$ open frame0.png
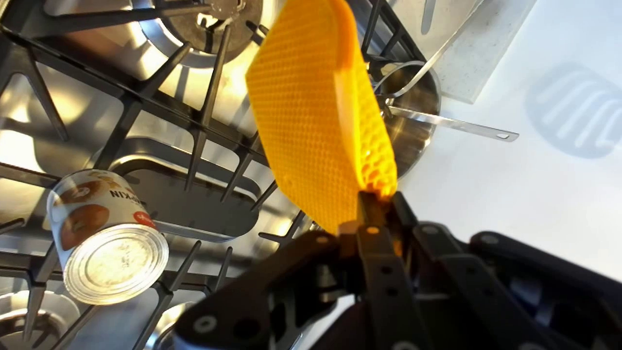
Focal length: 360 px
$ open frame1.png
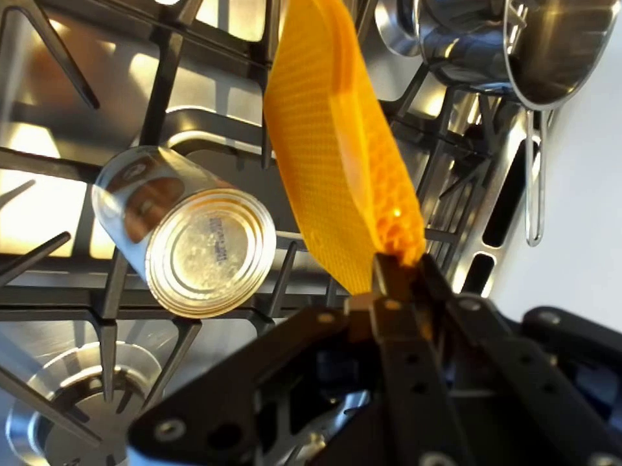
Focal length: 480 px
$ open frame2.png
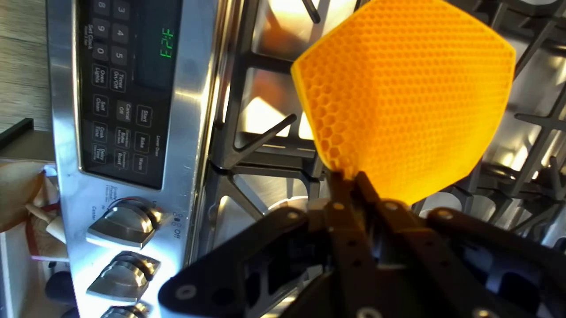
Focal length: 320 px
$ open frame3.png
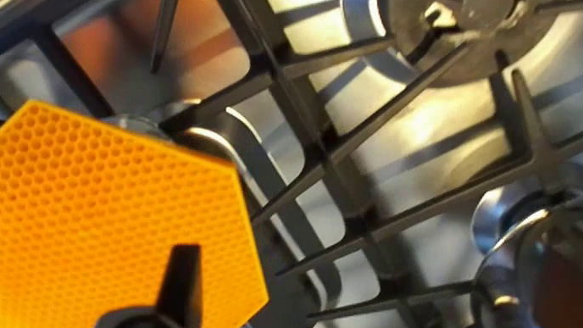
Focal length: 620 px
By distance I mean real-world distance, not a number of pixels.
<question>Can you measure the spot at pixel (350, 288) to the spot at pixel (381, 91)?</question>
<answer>~192mm</answer>
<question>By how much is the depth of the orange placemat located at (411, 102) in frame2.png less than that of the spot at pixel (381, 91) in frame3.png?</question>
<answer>275mm</answer>
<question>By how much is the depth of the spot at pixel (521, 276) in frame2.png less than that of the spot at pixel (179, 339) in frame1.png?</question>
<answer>336mm</answer>
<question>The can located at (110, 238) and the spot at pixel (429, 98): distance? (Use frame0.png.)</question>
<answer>~580mm</answer>
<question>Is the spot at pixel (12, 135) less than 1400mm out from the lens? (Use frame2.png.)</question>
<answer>Yes</answer>
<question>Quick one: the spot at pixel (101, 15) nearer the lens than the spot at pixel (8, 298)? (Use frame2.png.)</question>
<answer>Yes</answer>
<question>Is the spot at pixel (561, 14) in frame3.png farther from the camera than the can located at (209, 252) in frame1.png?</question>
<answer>Yes</answer>
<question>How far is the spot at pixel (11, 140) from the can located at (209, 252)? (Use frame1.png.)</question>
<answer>~155mm</answer>
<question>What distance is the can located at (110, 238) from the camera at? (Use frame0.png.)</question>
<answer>~272mm</answer>
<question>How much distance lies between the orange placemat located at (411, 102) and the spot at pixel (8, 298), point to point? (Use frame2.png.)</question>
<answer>~1262mm</answer>
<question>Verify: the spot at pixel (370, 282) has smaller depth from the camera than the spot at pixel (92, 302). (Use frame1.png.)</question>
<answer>Yes</answer>
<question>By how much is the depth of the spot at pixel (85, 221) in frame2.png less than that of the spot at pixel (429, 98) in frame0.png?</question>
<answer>328mm</answer>
